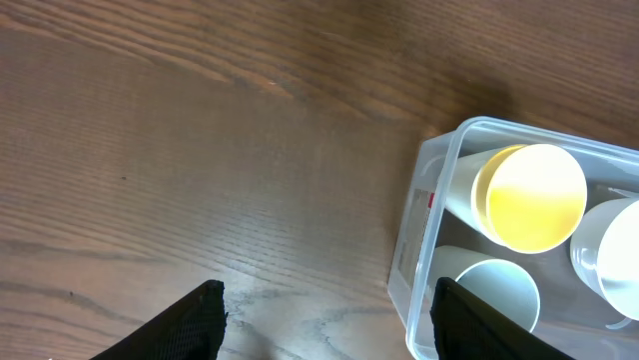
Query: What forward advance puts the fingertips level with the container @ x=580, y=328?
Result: 176 millimeters
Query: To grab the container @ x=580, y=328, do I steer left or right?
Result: right
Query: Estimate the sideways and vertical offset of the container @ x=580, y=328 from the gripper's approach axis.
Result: 284 millimeters right, 229 millimeters down
